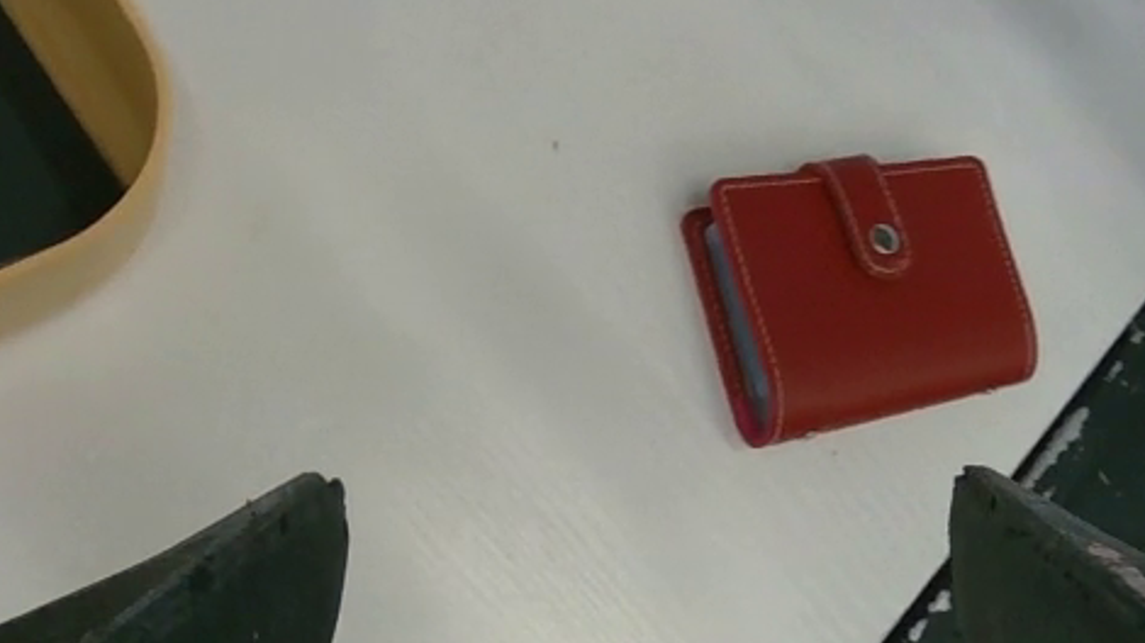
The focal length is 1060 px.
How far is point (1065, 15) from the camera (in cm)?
40.8
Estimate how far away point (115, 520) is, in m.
0.234
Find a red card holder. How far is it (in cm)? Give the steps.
Location: (851, 261)
Opposite edges: (829, 161), (891, 412)
Apparent size = sqrt((891 - 829)^2 + (412 - 161)^2) = 259 px
True size ≈ 7.7 cm
Distance = focal length * true size / apparent size = 1060 * 7.7 / 259 = 31.5 cm
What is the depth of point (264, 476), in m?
0.249
